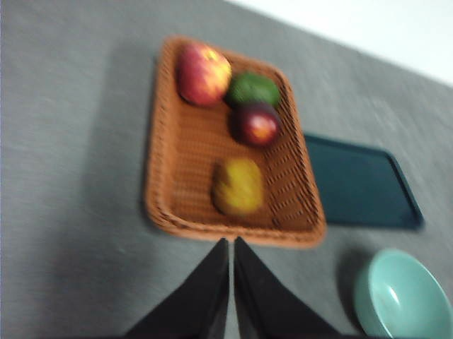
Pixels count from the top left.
Right now, the green fruit seen at (253, 89) is 351 millimeters from the gripper tips.
The yellow-brown fruit seen at (238, 185) lies roughly 220 millimeters from the fingertips.
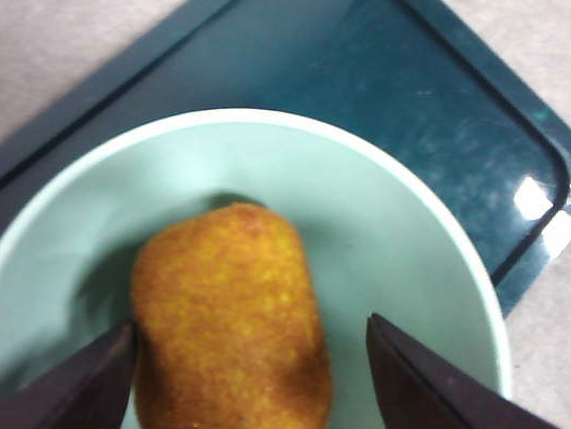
Right now, the brown fuzzy fruit is 9 millimeters from the gripper tips.
The bowl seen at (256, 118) lies roughly 54 millimeters from the fingertips.
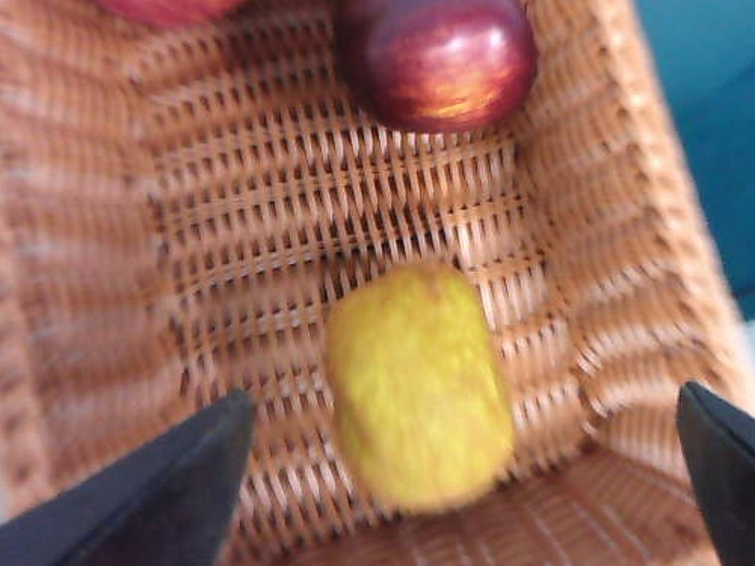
Right now, the yellowish-brown fruit is 66 millimeters from the gripper tips.
The dark red apple lies roughly 121 millimeters from the fingertips.
